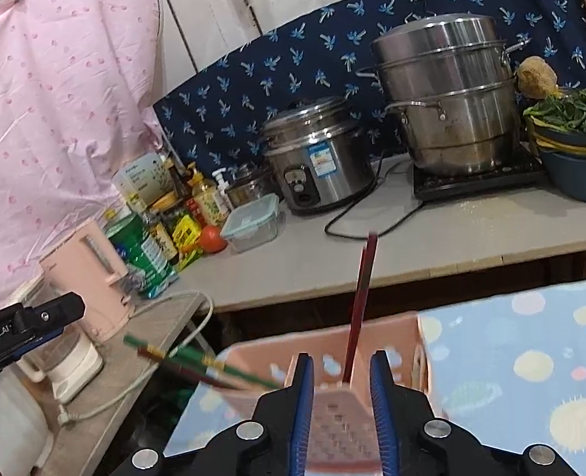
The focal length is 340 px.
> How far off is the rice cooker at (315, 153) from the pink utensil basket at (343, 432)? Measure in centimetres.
My estimate is 62.9 centimetres.
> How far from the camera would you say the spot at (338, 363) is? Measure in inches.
I'd say 11.7 inches.
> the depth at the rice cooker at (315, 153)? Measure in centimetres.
That's 77.3 centimetres.
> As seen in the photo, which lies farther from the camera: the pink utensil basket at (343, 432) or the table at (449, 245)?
The table is the more distant one.
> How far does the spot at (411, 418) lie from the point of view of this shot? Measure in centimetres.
7.5 centimetres.
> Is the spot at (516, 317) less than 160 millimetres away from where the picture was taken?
No.
